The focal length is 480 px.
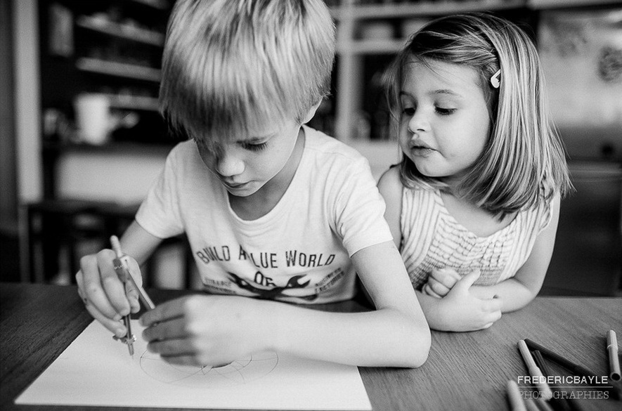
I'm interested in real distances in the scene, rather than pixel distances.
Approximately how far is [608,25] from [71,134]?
3.26m

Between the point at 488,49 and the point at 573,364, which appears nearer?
the point at 573,364

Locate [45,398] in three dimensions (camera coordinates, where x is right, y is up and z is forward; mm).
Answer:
(-277, -202, 496)

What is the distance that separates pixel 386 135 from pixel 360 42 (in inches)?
28.5

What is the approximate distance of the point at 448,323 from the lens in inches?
27.3

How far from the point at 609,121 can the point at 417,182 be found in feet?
8.62

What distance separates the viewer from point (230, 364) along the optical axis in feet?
1.92

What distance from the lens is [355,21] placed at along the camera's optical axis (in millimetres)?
3594

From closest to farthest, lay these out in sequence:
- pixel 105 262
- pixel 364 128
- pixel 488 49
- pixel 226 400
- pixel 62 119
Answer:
pixel 226 400 < pixel 105 262 < pixel 488 49 < pixel 62 119 < pixel 364 128

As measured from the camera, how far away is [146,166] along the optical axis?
265 cm

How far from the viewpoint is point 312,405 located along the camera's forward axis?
0.50 meters

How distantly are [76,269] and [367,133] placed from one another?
7.15 ft

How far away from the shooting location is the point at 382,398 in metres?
0.52

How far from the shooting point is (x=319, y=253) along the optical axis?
0.83 meters

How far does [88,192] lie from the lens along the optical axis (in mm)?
2729

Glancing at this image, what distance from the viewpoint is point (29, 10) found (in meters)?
3.21

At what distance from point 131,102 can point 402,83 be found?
3.96m

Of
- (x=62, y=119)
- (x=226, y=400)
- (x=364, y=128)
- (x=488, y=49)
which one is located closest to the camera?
(x=226, y=400)

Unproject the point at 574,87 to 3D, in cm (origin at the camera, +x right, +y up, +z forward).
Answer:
(161, 72, 291)

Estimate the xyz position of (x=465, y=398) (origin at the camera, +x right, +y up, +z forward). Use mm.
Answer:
(168, -210, 516)

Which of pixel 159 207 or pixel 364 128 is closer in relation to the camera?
pixel 159 207

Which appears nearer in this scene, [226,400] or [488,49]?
[226,400]

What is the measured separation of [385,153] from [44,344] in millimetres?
2980
